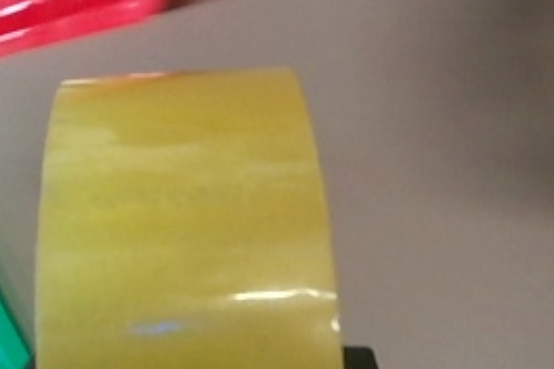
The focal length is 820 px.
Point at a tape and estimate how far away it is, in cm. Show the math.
Pixel: (187, 309)
Edges: (38, 343), (336, 325)
Size in the image = √((336 - 38)² + (343 - 325)²) = 299 px
Actual size ≈ 4.6 cm
Depth = focal length · actual size / size in the image = 820 · 4.6 / 299 = 12.6 cm
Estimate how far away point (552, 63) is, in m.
0.312
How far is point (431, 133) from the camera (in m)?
0.368
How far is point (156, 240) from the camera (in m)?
0.129
